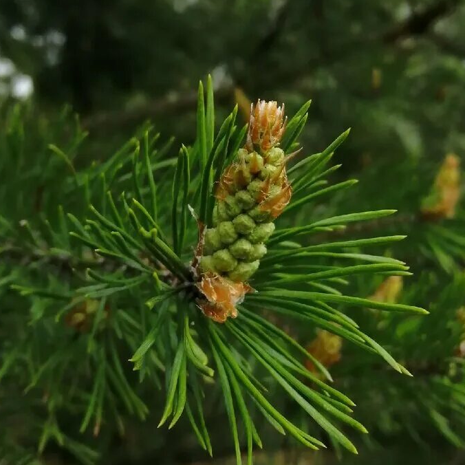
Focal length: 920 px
Q1. Any idea how wide the yellow-brown bud at [444, 190] is in cm?
A1. 1.1

Q2. Give me the longest visible dimension of the yellow-brown bud at [444, 190]. [cm]
A2. 2.7

